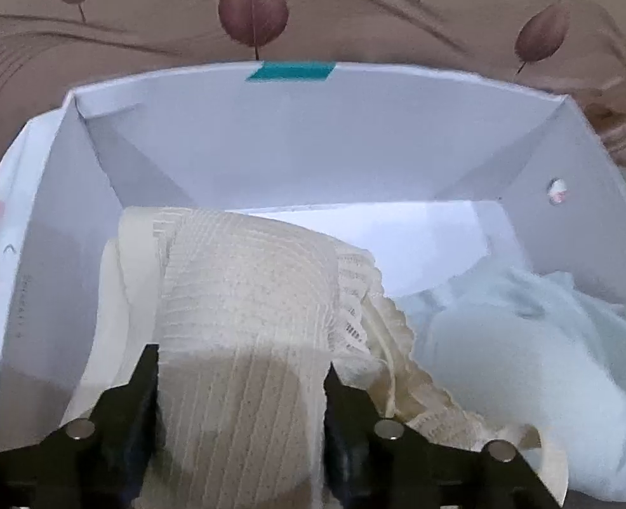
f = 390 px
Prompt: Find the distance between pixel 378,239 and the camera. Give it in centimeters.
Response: 26.4 centimeters

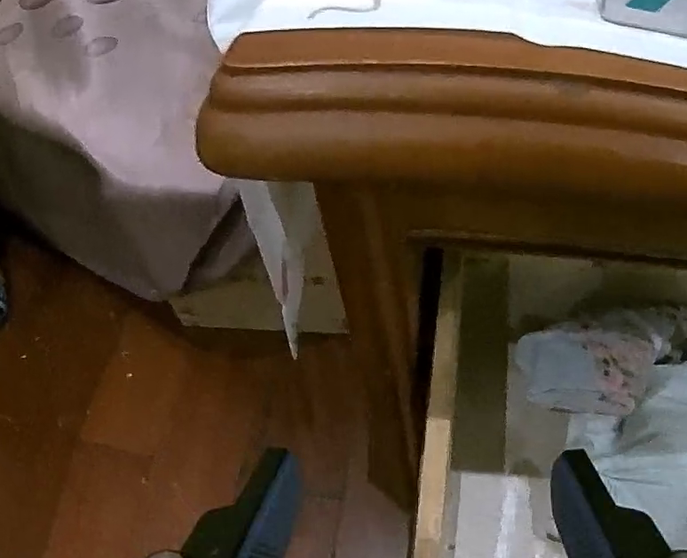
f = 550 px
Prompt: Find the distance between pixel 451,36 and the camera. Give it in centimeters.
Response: 11.8 centimeters

